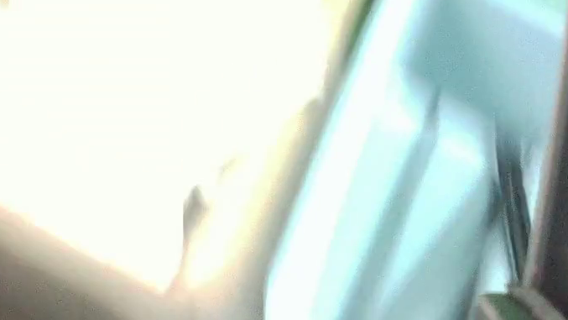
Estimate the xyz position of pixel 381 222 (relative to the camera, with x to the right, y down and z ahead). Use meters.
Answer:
(0.059, 0.038, 0.460)

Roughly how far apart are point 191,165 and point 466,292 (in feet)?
0.57

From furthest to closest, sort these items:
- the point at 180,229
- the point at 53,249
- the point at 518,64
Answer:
the point at 518,64
the point at 180,229
the point at 53,249

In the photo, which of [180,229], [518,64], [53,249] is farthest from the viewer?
[518,64]

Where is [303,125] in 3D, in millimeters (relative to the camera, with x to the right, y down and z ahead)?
(9, -17, 372)

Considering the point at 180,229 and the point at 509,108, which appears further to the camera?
the point at 509,108

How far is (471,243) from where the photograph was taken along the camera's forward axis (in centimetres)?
47.0

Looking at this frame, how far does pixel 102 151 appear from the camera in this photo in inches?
16.08

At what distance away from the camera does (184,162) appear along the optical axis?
0.42m

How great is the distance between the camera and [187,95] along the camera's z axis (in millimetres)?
439

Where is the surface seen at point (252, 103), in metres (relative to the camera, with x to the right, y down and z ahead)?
(-0.019, -0.033, 0.441)

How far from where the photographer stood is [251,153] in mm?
349

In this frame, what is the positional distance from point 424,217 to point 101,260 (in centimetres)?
24.6

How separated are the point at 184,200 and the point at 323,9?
148 mm

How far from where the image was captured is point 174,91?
1.440ft

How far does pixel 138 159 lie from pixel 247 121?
6.6 centimetres

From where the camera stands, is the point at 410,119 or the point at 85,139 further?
the point at 410,119

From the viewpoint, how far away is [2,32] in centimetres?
43.1

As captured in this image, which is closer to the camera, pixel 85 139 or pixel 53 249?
pixel 53 249

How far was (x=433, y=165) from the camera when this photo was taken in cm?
50.3

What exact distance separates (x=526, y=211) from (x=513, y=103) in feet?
0.23

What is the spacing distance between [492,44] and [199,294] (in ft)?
0.94

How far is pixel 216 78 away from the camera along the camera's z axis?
1.470 ft
